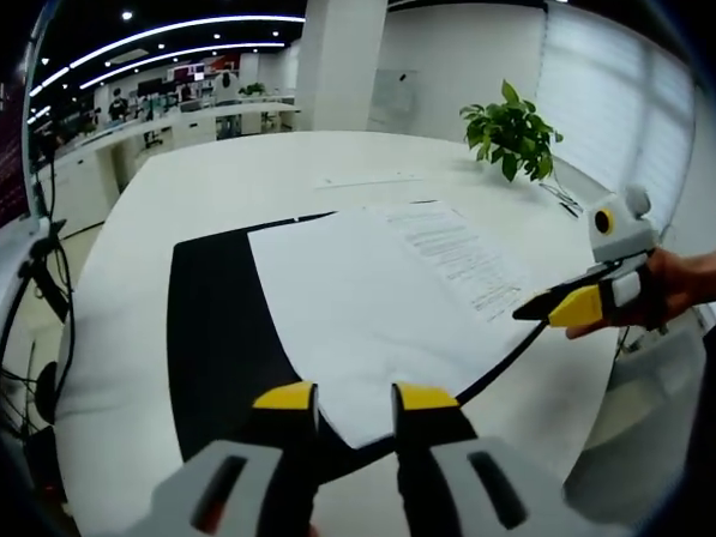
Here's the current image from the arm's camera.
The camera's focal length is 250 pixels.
Q1. the depth at the white pillar seen at column 334, row 53, in mm?
A1. 1936 millimetres.

Q2. what's the gap in depth from the surface at column 222, row 360 to the potted plant seen at column 513, row 131
(Unit: mm)
A2. 474 millimetres.

Q3. Relative to the camera, is the surface at column 221, row 272 farther off than the surface at column 431, row 198?
A3. No.

Q4. Say the depth of the surface at column 450, row 160. (Unit: mm)
A4. 874 millimetres.

Q5. Can you tell how far the surface at column 322, row 104 is from the camera, in mm?
A5. 2347 millimetres.

